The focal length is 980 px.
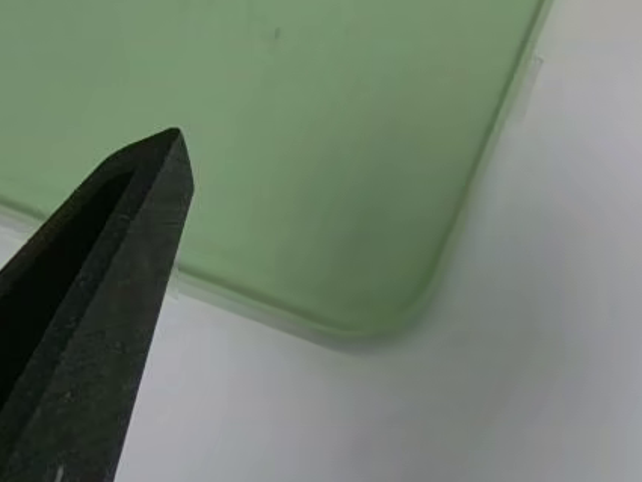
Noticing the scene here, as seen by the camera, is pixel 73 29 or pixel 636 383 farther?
pixel 73 29

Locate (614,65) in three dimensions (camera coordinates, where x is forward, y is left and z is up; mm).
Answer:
(387, -120, 72)

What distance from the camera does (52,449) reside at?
0.277ft

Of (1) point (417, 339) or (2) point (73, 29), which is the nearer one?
(1) point (417, 339)

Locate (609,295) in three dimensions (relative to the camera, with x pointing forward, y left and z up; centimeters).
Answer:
(35.7, -10.8, -2.0)

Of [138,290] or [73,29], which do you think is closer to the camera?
[138,290]

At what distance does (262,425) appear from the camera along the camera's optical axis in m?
0.372

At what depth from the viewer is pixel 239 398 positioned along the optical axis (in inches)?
14.85

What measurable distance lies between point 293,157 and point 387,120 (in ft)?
0.134

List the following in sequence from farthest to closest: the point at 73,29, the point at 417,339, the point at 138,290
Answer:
the point at 73,29, the point at 417,339, the point at 138,290

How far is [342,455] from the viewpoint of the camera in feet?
1.184

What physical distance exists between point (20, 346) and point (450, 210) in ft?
0.988

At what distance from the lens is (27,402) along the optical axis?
0.267 feet

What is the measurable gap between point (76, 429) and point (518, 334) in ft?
0.942

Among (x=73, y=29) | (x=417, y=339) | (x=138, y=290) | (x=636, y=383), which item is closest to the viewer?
(x=138, y=290)

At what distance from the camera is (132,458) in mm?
379

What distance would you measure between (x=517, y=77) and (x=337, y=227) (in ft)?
0.309

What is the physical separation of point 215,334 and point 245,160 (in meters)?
0.072

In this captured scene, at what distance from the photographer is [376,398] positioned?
1.197ft

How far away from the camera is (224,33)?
43.0 cm

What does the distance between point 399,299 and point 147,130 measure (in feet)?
0.429

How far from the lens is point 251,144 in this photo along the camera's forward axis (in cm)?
40.9

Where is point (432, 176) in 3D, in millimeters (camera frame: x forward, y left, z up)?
(387, -45, 26)
